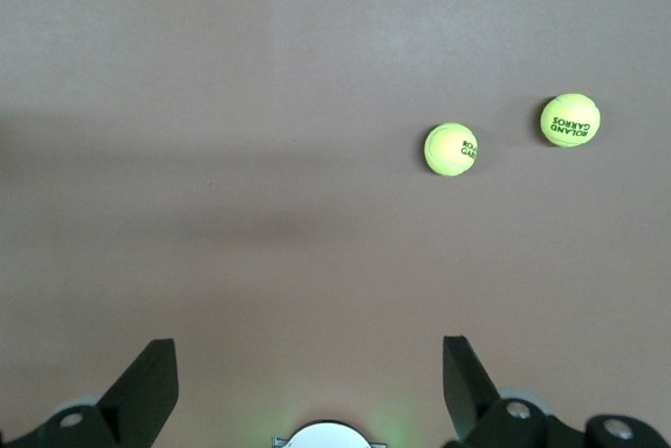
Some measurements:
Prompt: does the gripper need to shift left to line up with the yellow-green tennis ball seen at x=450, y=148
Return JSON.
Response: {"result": false}

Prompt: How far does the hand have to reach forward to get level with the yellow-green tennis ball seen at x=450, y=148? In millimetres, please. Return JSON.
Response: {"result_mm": 411}

